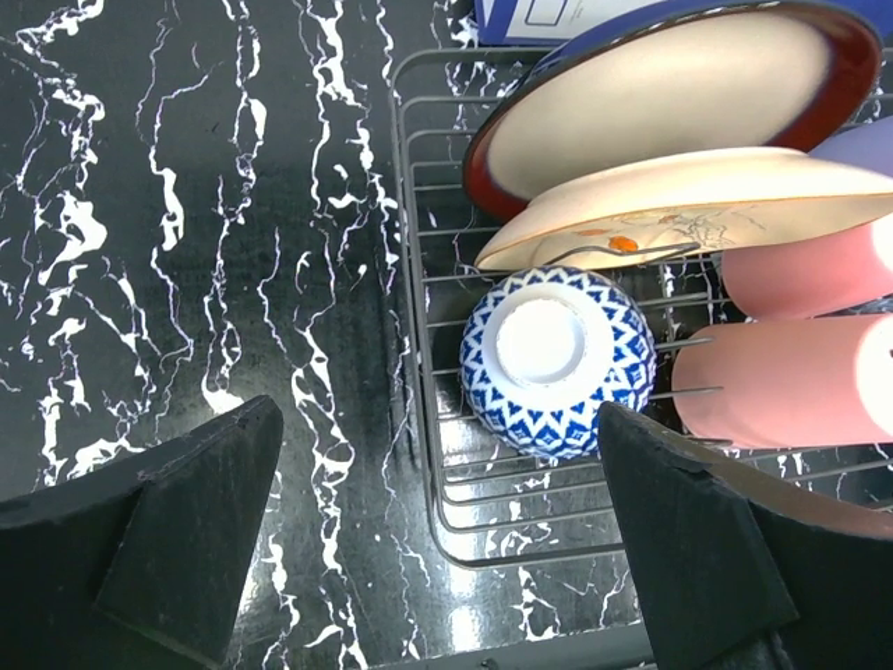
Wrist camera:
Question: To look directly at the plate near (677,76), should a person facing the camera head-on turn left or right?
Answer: left

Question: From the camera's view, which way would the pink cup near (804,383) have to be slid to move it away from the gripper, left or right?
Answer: right

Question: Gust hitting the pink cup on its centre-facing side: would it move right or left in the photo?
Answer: right

